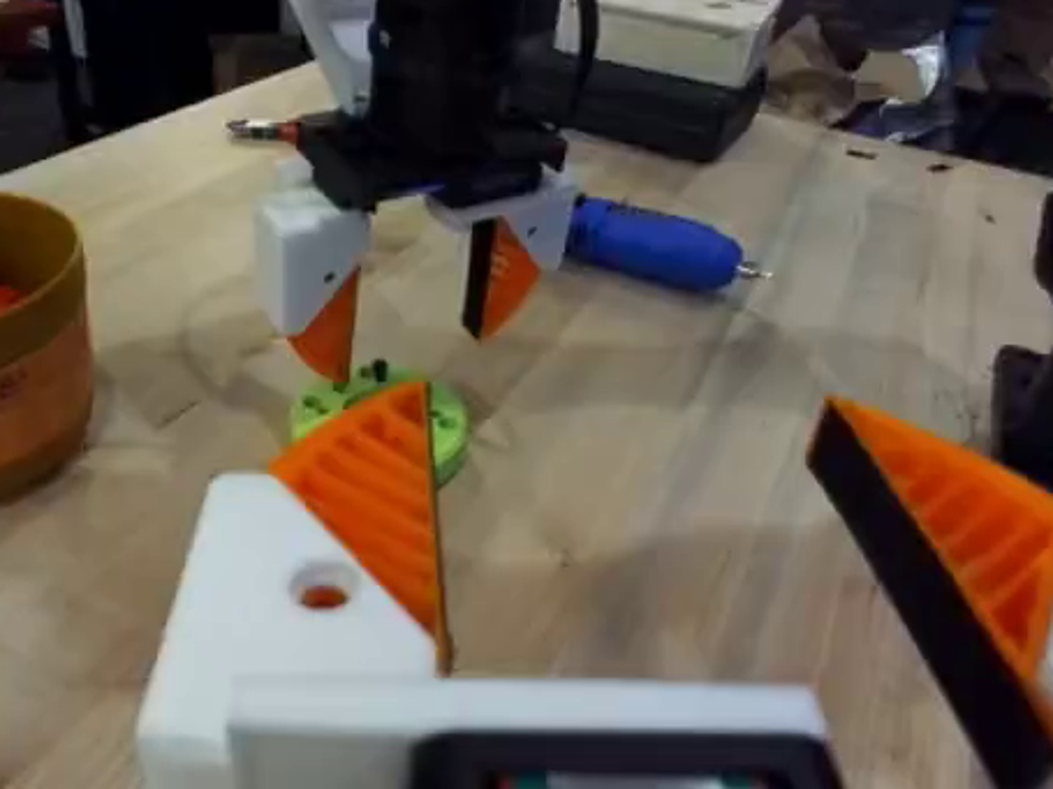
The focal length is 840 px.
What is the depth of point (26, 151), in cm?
293.3
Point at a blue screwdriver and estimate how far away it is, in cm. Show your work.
Position in the image: (663, 248)
Edges: (661, 284), (678, 219)
Apparent size = sqrt((678 - 661)**2 + (284 - 219)**2) = 67 px
Real size ~ 4.4 cm
Depth = focal length * real size / apparent size = 840 * 4.4 / 67 = 55.2 cm
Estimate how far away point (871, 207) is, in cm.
72.5
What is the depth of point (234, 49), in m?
2.555
